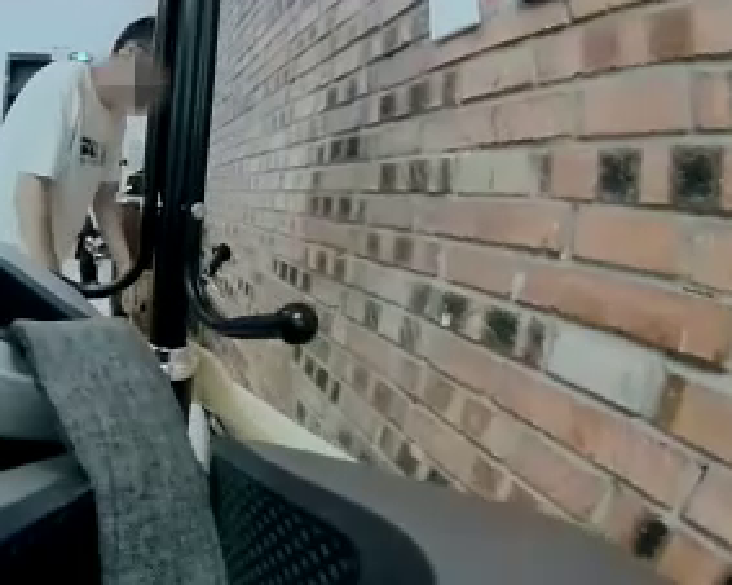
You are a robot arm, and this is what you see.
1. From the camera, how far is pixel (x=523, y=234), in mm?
around 471 mm
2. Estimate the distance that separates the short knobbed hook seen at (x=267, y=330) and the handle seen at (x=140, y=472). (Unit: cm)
around 11.3 cm
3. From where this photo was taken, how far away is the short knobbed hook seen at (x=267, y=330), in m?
around 0.193 m
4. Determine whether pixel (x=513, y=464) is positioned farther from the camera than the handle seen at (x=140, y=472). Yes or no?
yes
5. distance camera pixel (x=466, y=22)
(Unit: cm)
around 49.2 cm
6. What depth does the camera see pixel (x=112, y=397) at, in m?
around 0.087 m
